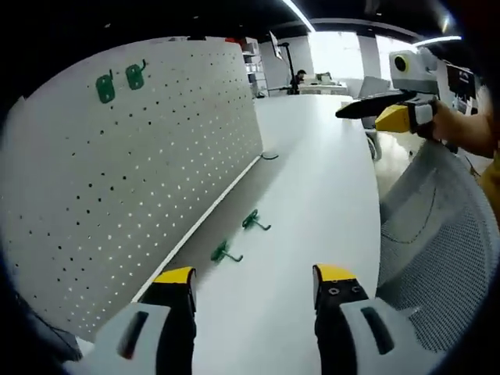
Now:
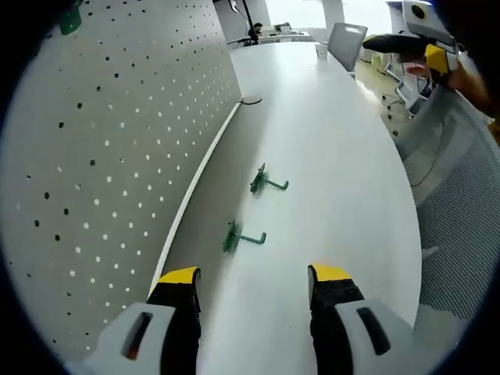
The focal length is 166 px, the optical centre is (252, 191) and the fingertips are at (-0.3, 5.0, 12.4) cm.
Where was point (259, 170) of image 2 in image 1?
[251, 213]
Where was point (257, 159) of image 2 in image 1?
[255, 206]
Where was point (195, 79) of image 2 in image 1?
[216, 129]
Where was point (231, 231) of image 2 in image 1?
[221, 248]
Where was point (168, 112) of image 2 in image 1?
[184, 157]
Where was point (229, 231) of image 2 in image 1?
[219, 247]
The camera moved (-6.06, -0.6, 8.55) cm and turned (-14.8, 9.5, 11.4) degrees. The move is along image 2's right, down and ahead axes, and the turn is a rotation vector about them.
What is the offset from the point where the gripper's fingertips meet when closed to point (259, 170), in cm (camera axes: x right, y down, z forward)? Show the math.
Same point in image 1: (251, 213)
Lens distortion: small
Without the rotation = (251, 213) rotated by (14.8, -9.5, -11.4) degrees = (223, 173)
Parallax in x = 223 − 259 = -36 px
Pixels from centre = 223 − 252 = -29 px
Depth = (focal length × move right − pixels from centre × move ahead) / parallax = (166 × (-6.06) − (-29) × 8.55) / (-36) = (-1005.96 − (-247.95)) / (-36) = -758.01 / (-36) = 21.1 cm
Right of the camera = (x − centre x) × depth / focal length = (259 − 252) × 21.1 / 166 = 0.9 cm
Down from the camera = (y − centre y) × depth / focal length = (170 − 191) × 21.1 / 166 = -2.7 cm
Offset = (right, down, depth) − fingertips = (0.9, -2.7, 21.1) − (-0.3, 5.0, 12.4) = (1.2, -7.7, 8.7) cm
Would closing now pinch that exact spot? no
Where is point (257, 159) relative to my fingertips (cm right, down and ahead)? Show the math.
Same point in image 1: (255, 206)
Lens distortion: small
Without the rotation = (255, 206) rotated by (14.8, -9.5, -11.4) degrees = (226, 165)
Parallax in x = 226 − 257 = -31 px
Pixels from centre = 226 − 252 = -26 px
Depth = (focal length × move right − pixels from centre × move ahead) / parallax = (166 × (-6.06) − (-26) × 8.55) / (-31) = (-1005.96 − (-222.3)) / (-31) = -783.66 / (-31) = 25.3 cm
Right of the camera = (x − centre x) × depth / focal length = (257 − 252) × 25.3 / 166 = 0.8 cm
Down from the camera = (y − centre y) × depth / focal length = (159 − 191) × 25.3 / 166 = -4.9 cm
Offset = (right, down, depth) − fingertips = (0.8, -4.9, 25.3) − (-0.3, 5.0, 12.4) = (1.1, -9.9, 12.9) cm
Would closing now pinch that exact spot? no
